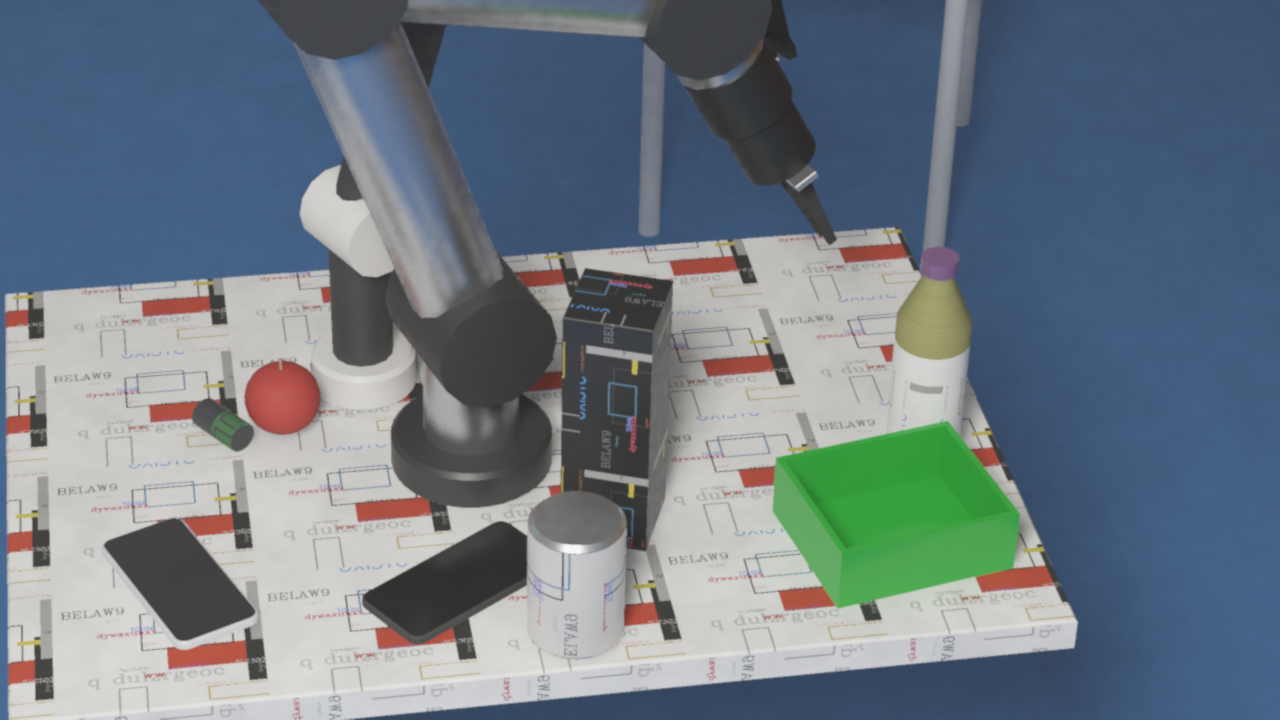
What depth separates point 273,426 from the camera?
249.7 centimetres

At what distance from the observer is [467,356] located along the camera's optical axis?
93.08 inches

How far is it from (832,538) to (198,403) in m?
0.552

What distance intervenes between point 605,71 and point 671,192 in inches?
13.40

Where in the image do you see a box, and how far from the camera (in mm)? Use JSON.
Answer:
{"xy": [618, 394], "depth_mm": 2326}

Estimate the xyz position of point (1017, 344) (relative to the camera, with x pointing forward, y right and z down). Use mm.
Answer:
(3865, 480, -20)

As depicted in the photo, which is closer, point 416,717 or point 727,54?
point 727,54

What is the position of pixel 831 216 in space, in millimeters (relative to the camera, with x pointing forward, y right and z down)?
(4103, 259, -194)

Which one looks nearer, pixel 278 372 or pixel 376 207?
pixel 376 207

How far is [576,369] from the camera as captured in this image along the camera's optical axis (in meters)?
2.322

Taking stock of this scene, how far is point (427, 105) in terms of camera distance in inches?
88.83

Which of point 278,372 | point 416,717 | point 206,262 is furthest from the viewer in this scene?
point 206,262

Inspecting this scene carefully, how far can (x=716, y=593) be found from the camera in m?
2.368

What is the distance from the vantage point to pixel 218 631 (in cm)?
230.5

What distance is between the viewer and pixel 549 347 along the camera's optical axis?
94.43 inches

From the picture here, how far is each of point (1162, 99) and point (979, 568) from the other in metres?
2.122

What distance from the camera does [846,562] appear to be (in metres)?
2.332

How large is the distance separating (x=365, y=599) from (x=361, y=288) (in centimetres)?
29.3
